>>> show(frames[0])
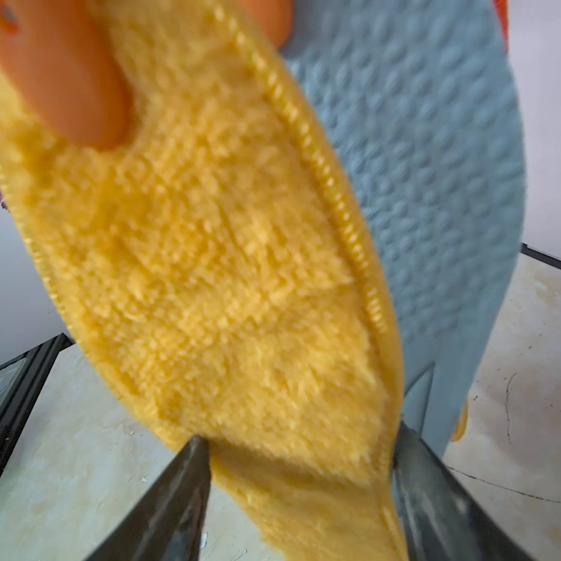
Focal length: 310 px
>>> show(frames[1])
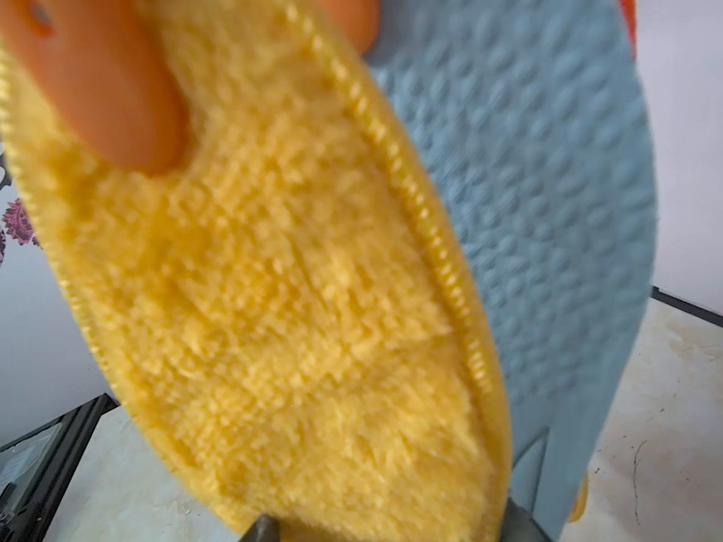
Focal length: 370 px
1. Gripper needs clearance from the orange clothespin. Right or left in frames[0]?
right
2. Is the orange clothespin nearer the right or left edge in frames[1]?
left
